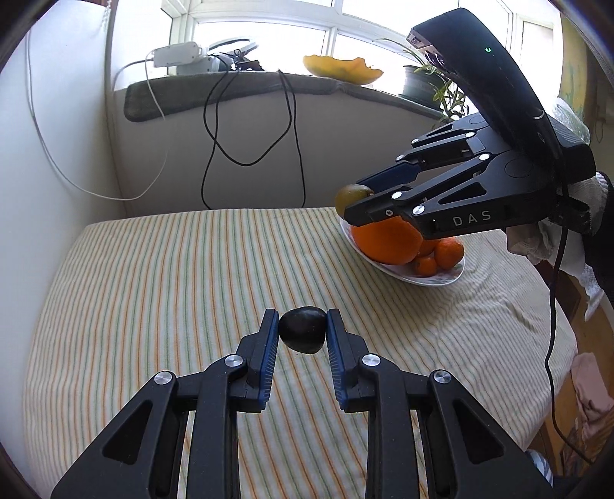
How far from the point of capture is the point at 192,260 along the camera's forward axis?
237 mm

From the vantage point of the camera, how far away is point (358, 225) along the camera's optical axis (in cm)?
16.9

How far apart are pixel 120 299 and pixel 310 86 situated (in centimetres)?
45.8

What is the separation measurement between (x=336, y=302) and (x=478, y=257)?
28.6 cm

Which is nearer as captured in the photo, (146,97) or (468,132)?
(468,132)

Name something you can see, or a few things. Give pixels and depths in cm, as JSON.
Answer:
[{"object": "potted plant", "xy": [430, 85], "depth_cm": 42.2}, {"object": "striped cloth", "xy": [173, 292], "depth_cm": 20.3}, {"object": "small dark fruit", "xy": [302, 335], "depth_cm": 11.0}, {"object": "yellow peel", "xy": [342, 69], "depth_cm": 36.6}, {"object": "grey-padded sill", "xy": [230, 90], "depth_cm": 33.5}, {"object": "kiwi", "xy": [351, 196], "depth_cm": 17.2}]

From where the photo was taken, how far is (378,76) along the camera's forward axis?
0.392 m

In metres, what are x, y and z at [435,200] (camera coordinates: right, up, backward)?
(0.067, 0.028, -0.103)

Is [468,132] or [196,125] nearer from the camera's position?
[468,132]

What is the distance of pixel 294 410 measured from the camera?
0.144 m

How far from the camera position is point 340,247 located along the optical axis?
11.29 inches

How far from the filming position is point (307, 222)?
12.33 inches

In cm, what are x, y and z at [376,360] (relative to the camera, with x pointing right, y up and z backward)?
(2.7, -3.8, -7.7)

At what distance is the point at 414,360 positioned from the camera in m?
0.181

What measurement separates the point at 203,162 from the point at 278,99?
0.192 metres

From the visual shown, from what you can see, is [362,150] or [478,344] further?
[362,150]

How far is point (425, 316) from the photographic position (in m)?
0.223

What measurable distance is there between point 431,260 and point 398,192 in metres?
0.153
